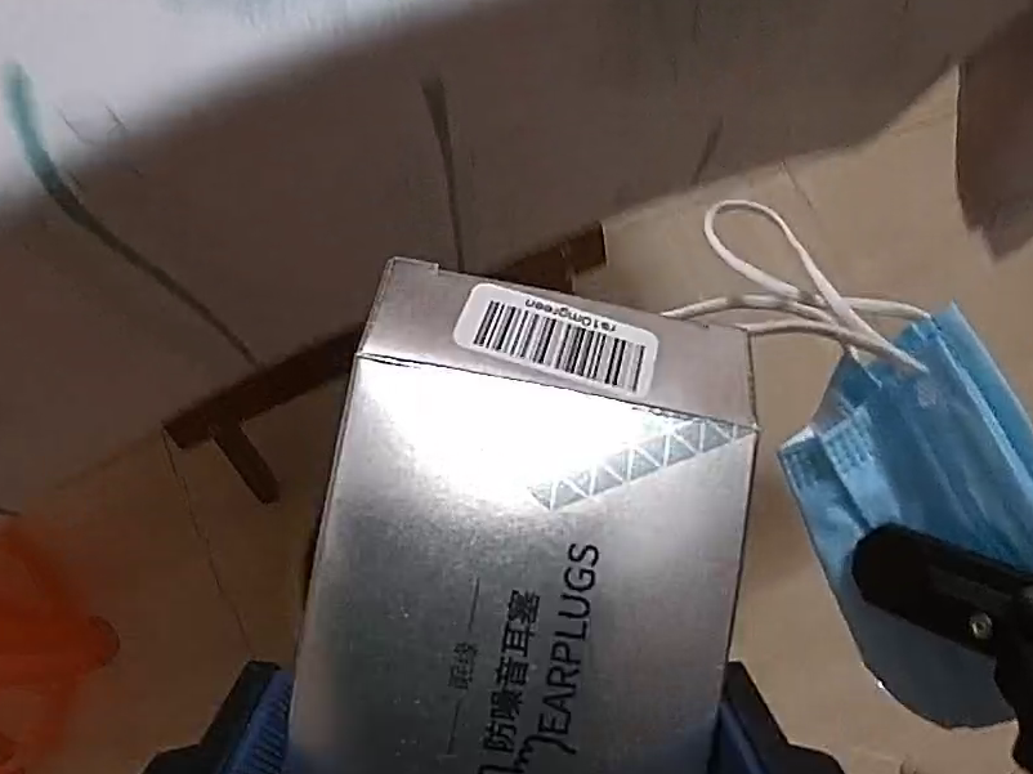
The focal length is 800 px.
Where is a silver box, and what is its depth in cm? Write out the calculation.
Position in the image: (536, 504)
Endpoints: (306, 612), (719, 686)
Apparent size = sqrt((719 - 306)^2 + (686 - 612)^2) = 420 px
Real size ≈ 5.8 cm
Distance from the camera = focal length * real size / apparent size = 800 * 5.8 / 420 = 11.0 cm
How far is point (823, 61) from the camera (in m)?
0.220
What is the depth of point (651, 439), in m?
0.111
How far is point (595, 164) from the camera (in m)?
0.233
